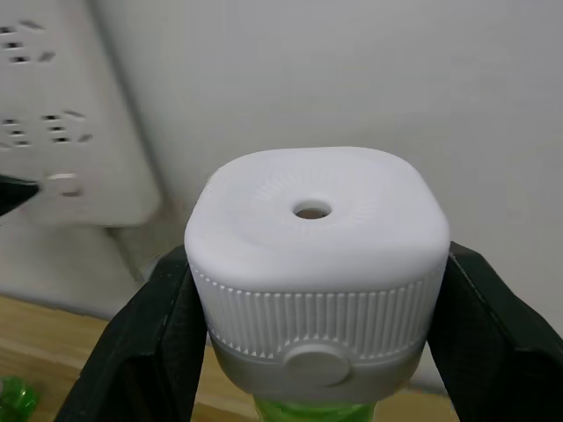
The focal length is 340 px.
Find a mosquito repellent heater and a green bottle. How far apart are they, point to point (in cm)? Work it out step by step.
Mosquito repellent heater: at (318, 246), depth ~ 6.2 cm
Green bottle: at (18, 399), depth ~ 28.9 cm
Gap in the image plane ~ 27.5 cm
Depth gap = 28.9 - 6.2 = 22.7 cm
Straight-line distance = sqrt(gap in the image plane**2 + depth gap**2) = sqrt(27.5**2 + 22.7**2) = 35.7 cm
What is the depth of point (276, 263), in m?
0.06
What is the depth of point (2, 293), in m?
0.42
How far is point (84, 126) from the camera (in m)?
0.18
